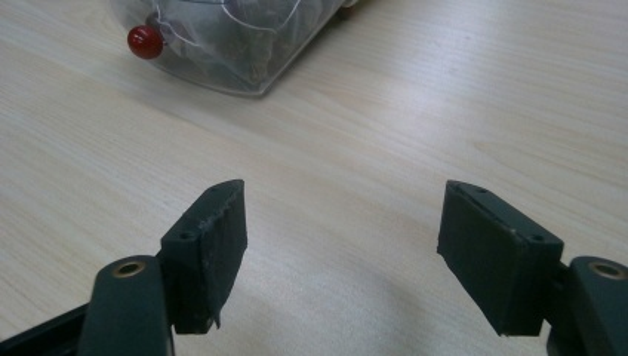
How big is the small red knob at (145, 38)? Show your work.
True size ≈ 1.7 cm
Opposite edges: (145, 25), (145, 58)
Size in the image = 58 - 25 = 33 px
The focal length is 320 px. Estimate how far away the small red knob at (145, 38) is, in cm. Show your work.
Depth = focal length · true size / size in the image = 320 · 1.7 / 33 = 16.5 cm
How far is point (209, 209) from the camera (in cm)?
7.7
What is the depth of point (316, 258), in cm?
13.4
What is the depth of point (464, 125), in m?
0.186
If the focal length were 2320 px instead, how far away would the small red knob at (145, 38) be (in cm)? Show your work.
Depth = focal length · true size / size in the image = 2320 · 1.7 / 33 = 119.5 cm
